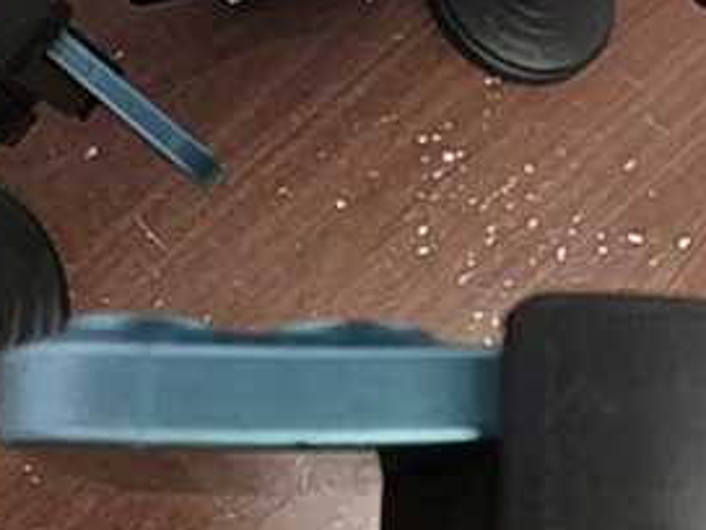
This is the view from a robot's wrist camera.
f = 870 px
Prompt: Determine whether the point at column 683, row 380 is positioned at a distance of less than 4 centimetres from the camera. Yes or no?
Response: no

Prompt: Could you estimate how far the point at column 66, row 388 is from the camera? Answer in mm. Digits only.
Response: 61

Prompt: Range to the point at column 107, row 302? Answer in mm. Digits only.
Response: 370

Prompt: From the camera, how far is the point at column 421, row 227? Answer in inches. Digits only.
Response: 16.4

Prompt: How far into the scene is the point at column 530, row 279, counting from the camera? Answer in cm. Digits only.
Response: 42.8

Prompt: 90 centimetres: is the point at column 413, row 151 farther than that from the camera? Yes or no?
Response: no

